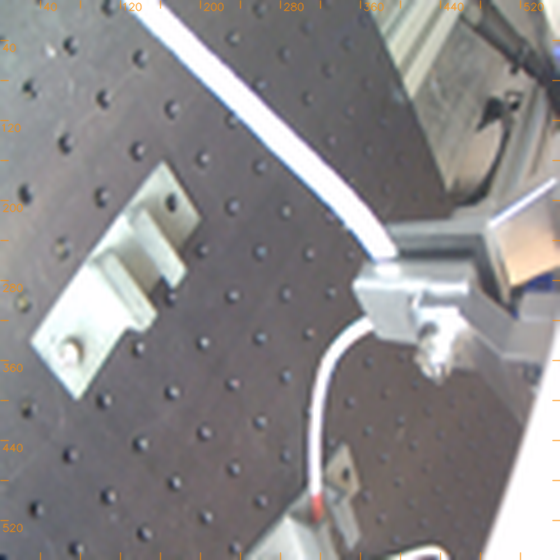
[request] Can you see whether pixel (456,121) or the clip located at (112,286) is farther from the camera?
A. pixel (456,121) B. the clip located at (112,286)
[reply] A.
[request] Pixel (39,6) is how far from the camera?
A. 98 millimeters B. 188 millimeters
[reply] B.
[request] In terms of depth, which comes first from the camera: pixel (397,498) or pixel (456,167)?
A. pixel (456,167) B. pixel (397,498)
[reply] B.
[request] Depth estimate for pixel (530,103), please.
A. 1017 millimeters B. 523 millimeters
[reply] B.
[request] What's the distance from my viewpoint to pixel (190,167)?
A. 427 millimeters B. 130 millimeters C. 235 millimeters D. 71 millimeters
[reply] C.
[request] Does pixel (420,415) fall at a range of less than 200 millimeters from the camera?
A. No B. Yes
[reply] A.
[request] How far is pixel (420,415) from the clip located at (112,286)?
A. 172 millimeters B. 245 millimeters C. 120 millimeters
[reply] B.
